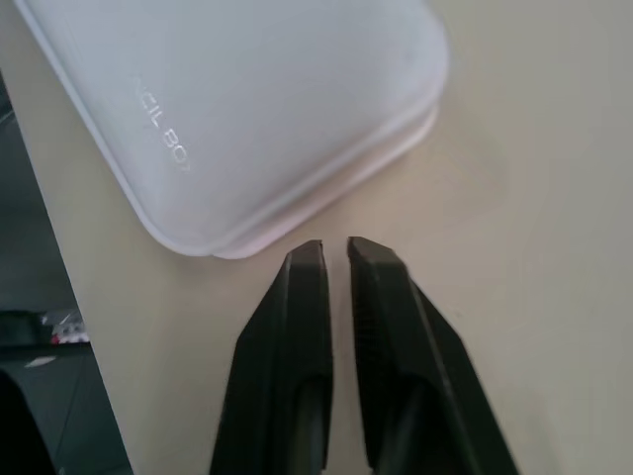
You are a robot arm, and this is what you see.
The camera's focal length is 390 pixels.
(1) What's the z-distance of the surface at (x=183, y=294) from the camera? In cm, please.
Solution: Roughly 11.4 cm.
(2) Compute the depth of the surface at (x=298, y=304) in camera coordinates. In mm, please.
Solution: Roughly 68 mm.
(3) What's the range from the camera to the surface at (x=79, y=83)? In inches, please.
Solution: Roughly 5.1 in.
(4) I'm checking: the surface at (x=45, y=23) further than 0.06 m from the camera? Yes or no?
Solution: Yes.
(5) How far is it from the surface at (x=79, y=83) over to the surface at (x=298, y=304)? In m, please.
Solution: Roughly 0.116 m.
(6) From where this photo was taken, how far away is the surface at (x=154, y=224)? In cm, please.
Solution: Roughly 10.5 cm.
